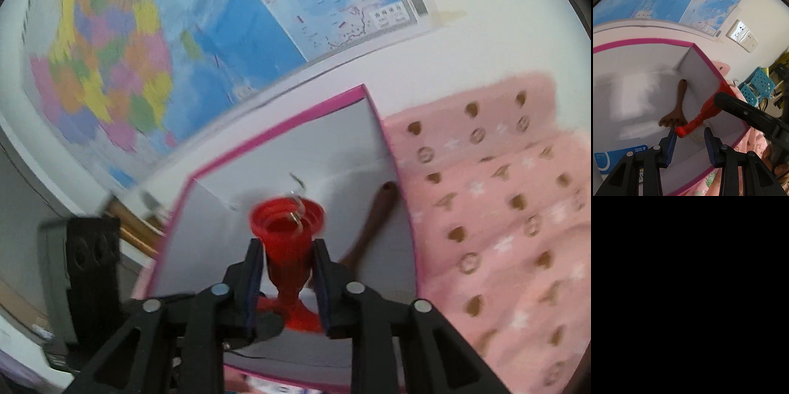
depth of the corkscrew located at [705, 111]
(Unit: inches)
=> Maybe 4.8 in.
depth of the brown wooden fork-shaped scraper located at [678, 108]
(Unit: inches)
=> Maybe 8.0 in.
depth of the pink-rimmed white box located at [660, 41]
(Unit: inches)
=> Maybe 6.5 in.
depth of the spot at pixel [668, 105]
(Unit: inches)
=> Maybe 8.2 in.
depth of the spot at pixel [723, 119]
(Unit: inches)
=> Maybe 7.4 in.
depth of the spot at pixel [728, 118]
(Unit: inches)
=> Maybe 7.0 in.
Please give distance of the pink-rimmed white box located at [660, 41] from the brown wooden fork-shaped scraper located at [678, 108]. (Unit: inches)
=> About 6.1 in apart.
